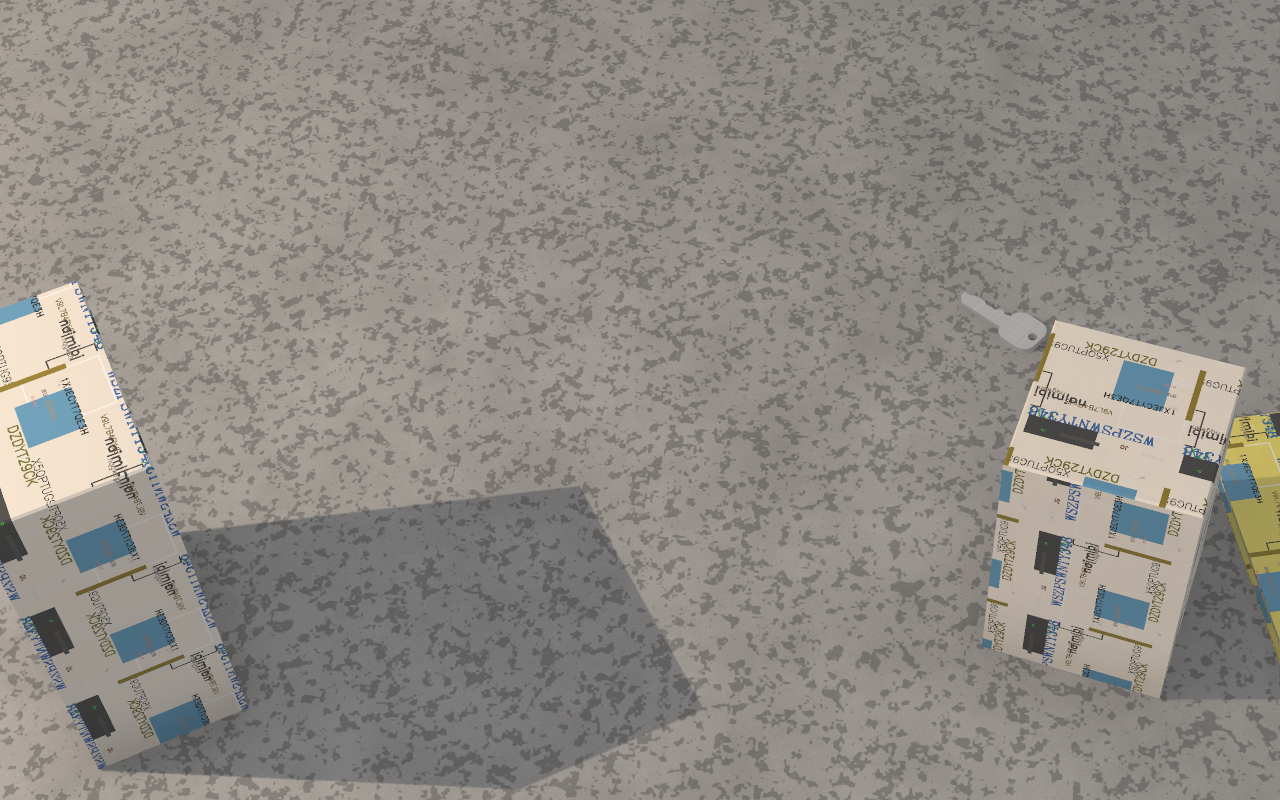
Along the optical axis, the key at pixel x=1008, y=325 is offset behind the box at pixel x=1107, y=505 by 19.8 cm.
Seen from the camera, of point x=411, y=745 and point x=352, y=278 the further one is point x=352, y=278.
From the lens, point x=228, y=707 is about 86.2 cm away.
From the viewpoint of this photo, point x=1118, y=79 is 106.0 cm away.
